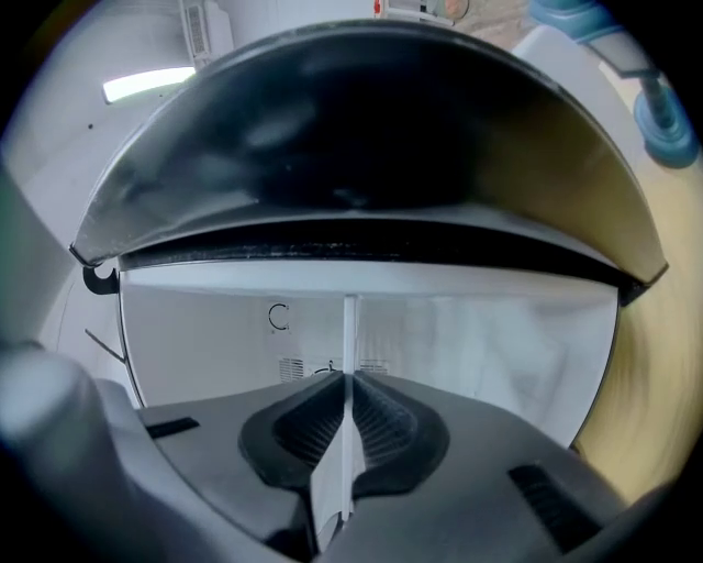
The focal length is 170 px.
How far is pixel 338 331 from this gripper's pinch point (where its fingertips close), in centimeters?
16.3

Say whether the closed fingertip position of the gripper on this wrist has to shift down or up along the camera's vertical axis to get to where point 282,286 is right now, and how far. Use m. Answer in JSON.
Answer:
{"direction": "up", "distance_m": 0.054}

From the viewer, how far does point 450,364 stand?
0.243m

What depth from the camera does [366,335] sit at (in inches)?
10.64

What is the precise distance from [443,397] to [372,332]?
20.8 cm

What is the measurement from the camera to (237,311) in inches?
10.32

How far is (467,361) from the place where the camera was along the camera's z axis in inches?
9.22

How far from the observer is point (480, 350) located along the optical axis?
0.228 m

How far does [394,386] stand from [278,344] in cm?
25.1

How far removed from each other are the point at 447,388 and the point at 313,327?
25.9 cm

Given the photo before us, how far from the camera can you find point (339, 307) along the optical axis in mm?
268

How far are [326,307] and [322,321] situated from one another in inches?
1.00

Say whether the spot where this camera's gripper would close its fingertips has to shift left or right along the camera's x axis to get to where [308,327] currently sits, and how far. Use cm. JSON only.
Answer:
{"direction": "left", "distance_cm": 6.7}

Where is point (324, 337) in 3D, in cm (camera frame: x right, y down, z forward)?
(-4.6, 8.3, 26.9)

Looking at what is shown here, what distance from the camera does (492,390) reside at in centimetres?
21.1

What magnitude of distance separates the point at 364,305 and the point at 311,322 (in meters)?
0.093

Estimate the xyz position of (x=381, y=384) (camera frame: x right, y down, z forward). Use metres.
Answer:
(0.016, 0.054, 0.084)

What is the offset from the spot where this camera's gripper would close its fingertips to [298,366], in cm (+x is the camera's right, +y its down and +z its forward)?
(-8.9, 8.8, 16.4)

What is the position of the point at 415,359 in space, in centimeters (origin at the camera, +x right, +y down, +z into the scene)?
(11.0, 12.3, 26.3)

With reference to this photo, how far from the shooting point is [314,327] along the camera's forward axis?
27.0cm

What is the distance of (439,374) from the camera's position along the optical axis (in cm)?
25.0

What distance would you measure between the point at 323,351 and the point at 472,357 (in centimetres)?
25.6
